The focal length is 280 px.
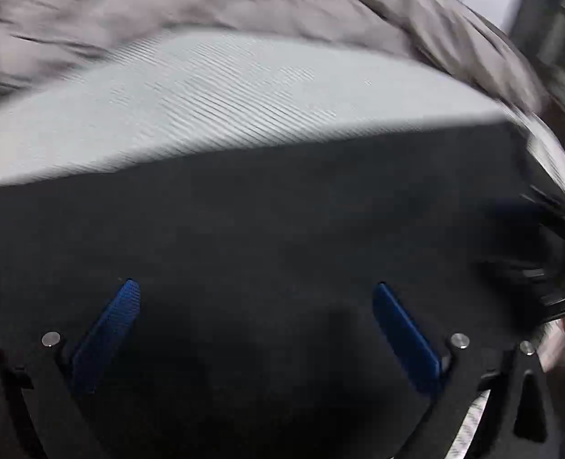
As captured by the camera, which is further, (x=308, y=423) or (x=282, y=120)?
(x=282, y=120)

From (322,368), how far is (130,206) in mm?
167

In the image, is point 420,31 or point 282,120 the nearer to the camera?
point 282,120

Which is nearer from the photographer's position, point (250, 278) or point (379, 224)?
point (250, 278)

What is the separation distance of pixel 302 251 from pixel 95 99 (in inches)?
12.44

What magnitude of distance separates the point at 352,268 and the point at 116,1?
554 mm

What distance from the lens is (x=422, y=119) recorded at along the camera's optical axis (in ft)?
1.241

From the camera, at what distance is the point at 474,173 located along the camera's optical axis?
279 millimetres

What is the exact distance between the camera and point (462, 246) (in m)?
0.213

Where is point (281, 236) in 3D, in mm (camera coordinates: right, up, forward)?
(-1, -5, 184)

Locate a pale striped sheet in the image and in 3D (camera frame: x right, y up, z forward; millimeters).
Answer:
(218, 96), at (-75, 159, 304)

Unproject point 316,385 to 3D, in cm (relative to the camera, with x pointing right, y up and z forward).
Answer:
(2.1, -8.8, 14.1)

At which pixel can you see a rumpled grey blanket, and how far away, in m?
(82,1), 0.283 m

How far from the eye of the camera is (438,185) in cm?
25.0

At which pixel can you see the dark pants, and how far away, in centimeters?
[241,232], 18.1 centimeters

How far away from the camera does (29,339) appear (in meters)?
0.107

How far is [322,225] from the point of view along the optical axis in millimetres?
197

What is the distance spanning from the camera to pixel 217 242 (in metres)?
0.174

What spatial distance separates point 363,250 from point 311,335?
0.071m

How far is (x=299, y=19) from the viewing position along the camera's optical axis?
1.451ft
